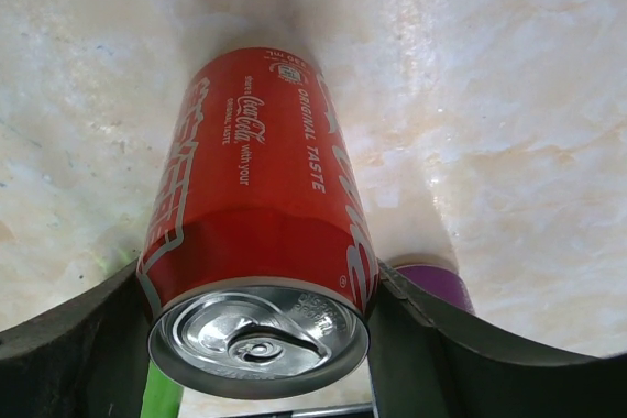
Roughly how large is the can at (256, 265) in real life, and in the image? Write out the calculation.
True size ≈ 12.4 cm
Edge pixels: (224, 52), (276, 397)
Size in pixels = √((276 - 224)² + (397 - 52)²) = 349 px
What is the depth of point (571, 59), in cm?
17.8
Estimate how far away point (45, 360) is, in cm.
6.7
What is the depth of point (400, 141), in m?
0.21
